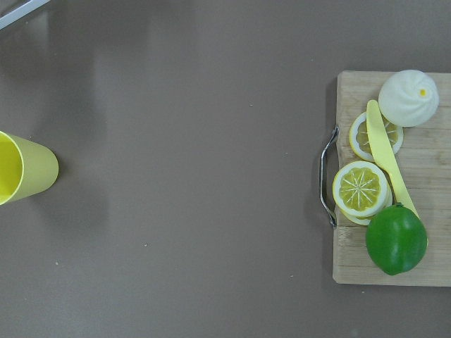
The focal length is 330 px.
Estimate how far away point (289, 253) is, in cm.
38.1
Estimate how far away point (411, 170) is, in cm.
36.1
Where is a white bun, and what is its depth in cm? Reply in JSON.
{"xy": [409, 97], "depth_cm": 32.4}
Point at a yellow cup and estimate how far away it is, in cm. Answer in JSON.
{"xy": [25, 169], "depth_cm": 31.1}
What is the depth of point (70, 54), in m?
0.390
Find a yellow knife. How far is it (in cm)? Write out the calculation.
Position in the image: (382, 145)
Endpoints: (377, 165), (395, 158)
Apparent size = sqrt((395 - 377)**2 + (165 - 158)**2) = 19 px
Physical size ~ 2.0 cm
Depth = focal length * physical size / apparent size = 330 * 2.0 / 19 = 34.7 cm
